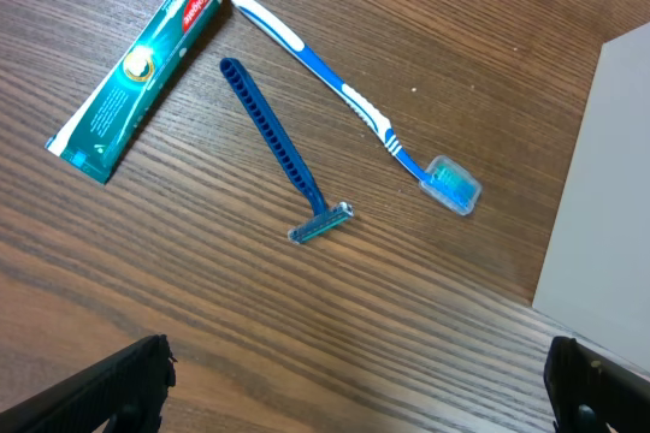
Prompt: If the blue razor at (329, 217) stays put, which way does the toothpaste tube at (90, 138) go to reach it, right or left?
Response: right

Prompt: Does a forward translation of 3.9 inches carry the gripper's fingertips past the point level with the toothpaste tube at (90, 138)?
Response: No.

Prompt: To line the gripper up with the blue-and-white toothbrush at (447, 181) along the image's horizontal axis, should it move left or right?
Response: right

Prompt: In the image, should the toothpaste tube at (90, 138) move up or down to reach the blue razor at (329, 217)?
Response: down

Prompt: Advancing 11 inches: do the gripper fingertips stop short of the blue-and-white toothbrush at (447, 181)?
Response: No.

